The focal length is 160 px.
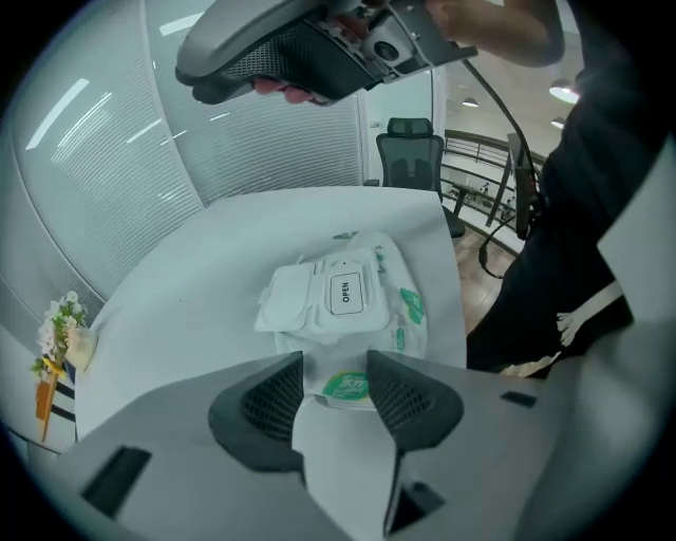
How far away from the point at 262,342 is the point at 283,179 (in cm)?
100.0

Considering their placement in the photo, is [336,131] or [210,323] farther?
[336,131]

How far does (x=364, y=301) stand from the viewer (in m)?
0.142

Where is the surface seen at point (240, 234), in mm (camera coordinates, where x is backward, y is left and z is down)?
(-359, 245, -95)

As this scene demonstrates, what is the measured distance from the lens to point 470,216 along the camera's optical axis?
181.8 centimetres

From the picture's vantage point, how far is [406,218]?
1.013 ft

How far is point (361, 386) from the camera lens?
0.359ft

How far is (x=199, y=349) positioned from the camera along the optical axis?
15.8 centimetres

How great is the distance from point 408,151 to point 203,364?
1.479 meters

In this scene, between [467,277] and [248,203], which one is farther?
[467,277]

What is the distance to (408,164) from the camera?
3.303 ft

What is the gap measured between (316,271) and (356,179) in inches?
47.51

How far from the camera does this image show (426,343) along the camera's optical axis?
133 mm

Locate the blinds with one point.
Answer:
[96, 159]

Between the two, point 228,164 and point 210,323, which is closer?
point 210,323

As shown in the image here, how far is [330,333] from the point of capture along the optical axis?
131 mm

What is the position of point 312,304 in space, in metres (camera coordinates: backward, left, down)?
(-0.151, 0.025, 0.032)
